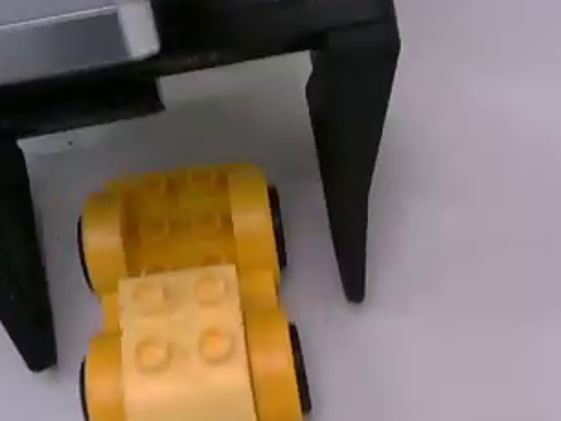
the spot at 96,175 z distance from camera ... 0.26 meters.
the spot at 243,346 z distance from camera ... 0.18 meters.
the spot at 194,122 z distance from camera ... 0.27 meters.
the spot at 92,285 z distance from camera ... 0.21 meters.
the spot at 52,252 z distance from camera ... 0.25 meters.
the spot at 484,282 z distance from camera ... 0.23 meters.
